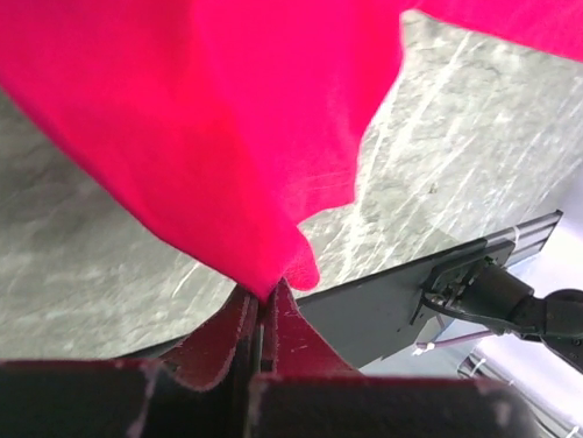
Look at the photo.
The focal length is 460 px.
Prompt: Can you see whether the surface at (561, 216) or the surface at (14, 230) is farther from the camera?
a) the surface at (14, 230)
b) the surface at (561, 216)
Response: b

Prompt: camera to the surface at (578, 63) distance pls
a) 65 cm
b) 41 cm
Response: b

Prompt: What depth would a depth sensor at the camera report for the surface at (111, 232)?
a) 5 cm
b) 3 cm
c) 9 cm
d) 17 cm
Response: d

